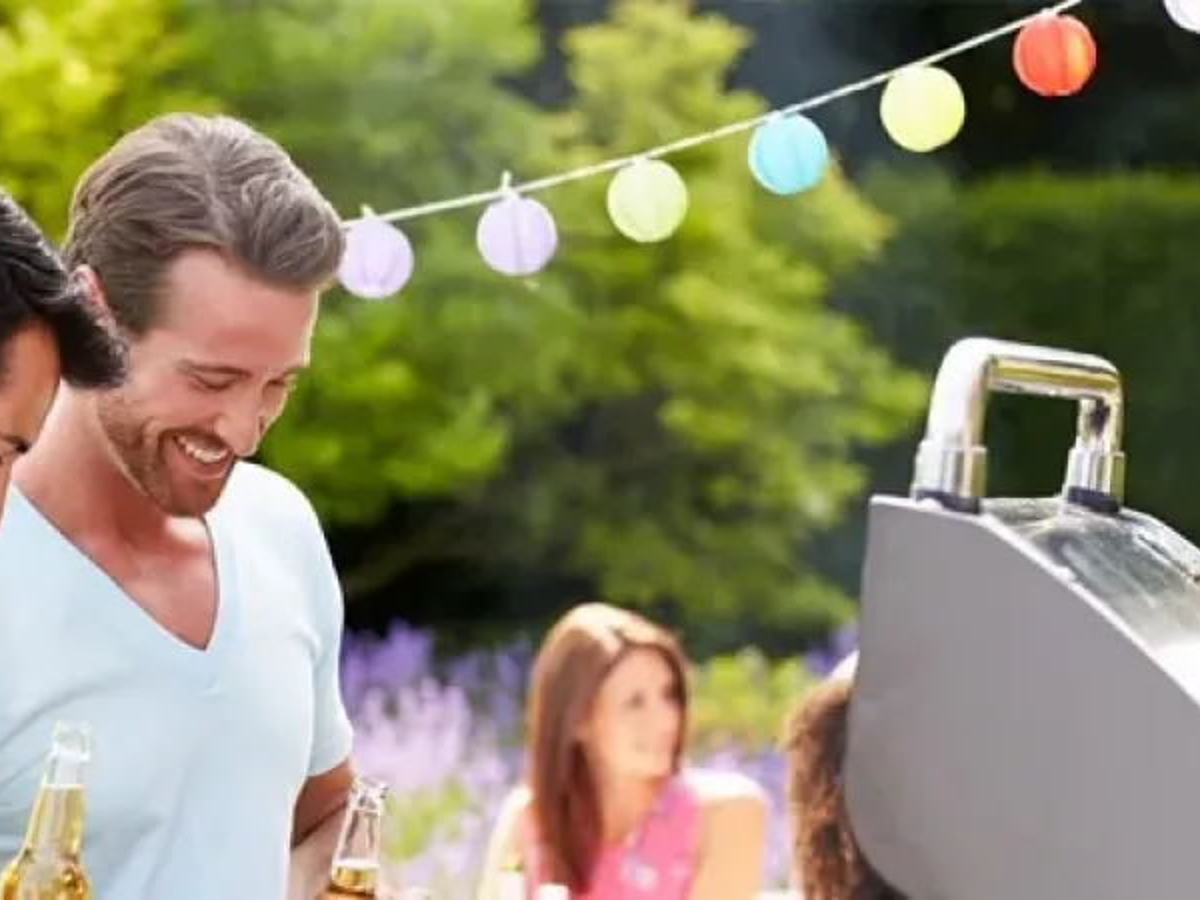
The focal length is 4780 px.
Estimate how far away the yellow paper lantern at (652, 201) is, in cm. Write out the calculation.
Edge pixels: (647, 158), (647, 243)
True span ≈ 9.7 cm
Span in the image = 243 − 158 = 85 px
Distance from the camera = focal length × true span ÷ span in the image = 4780 × 9.7 ÷ 85 = 545.5 cm
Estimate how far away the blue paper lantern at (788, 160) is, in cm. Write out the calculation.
Edge pixels: (788, 113), (788, 196)
True span ≈ 8.9 cm
Span in the image = 196 − 113 = 83 px
Distance from the camera = focal length × true span ÷ span in the image = 4780 × 8.9 ÷ 83 = 512.6 cm
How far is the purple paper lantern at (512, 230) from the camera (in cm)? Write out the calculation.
Edge pixels: (516, 193), (516, 277)
True span ≈ 9.6 cm
Span in the image = 277 − 193 = 84 px
Distance from the camera = focal length × true span ÷ span in the image = 4780 × 9.6 ÷ 84 = 546.3 cm
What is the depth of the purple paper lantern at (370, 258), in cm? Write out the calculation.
Edge pixels: (366, 206), (366, 298)
True span ≈ 10.1 cm
Span in the image = 298 − 206 = 92 px
Distance from the camera = focal length × true span ÷ span in the image = 4780 × 10.1 ÷ 92 = 524.8 cm
